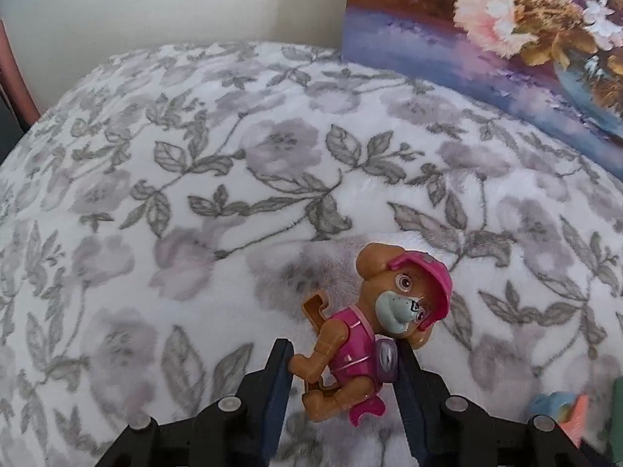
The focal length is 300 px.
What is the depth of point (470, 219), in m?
0.196
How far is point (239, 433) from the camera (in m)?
0.068
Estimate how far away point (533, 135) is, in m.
0.249
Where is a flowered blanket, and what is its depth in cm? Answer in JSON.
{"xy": [133, 262], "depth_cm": 17.1}
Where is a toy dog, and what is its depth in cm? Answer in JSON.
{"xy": [407, 286], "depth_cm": 11.4}
